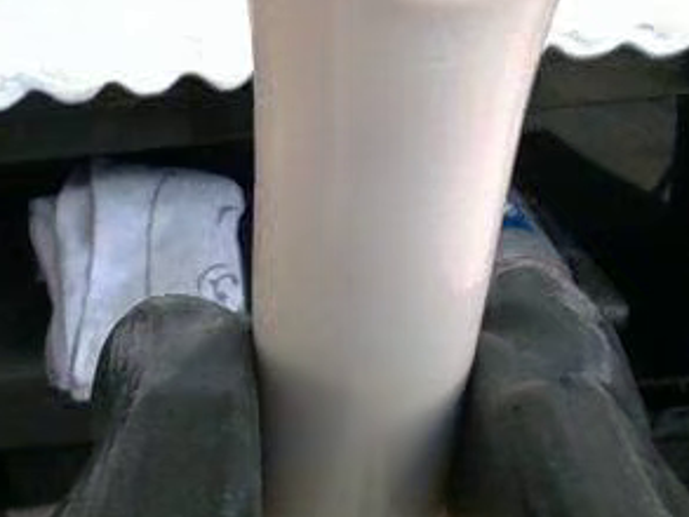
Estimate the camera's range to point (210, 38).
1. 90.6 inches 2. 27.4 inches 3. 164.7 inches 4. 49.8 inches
2.

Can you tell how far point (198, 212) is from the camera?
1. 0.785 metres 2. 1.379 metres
1.

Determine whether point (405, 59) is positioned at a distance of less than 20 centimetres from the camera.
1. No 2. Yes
2.

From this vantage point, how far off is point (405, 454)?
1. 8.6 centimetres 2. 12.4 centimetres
1.

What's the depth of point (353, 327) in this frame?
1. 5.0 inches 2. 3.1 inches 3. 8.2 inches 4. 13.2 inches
2.

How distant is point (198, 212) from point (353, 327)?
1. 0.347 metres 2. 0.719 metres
2.

